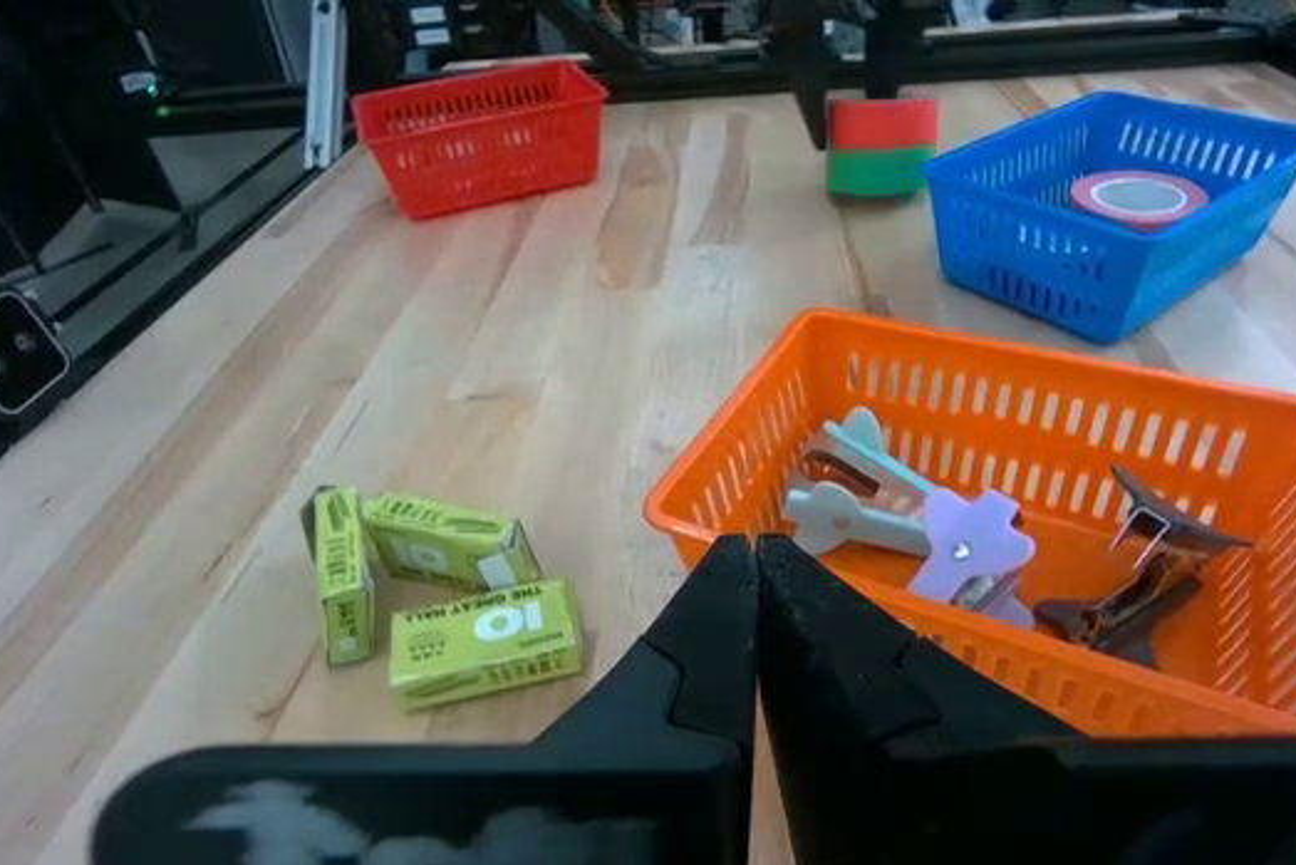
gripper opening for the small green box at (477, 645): 1.2 inches.
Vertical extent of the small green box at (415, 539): 1.1 inches.
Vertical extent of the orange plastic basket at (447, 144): 2.2 inches.
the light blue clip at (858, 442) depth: 10.4 inches.
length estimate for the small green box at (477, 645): 2.1 inches.
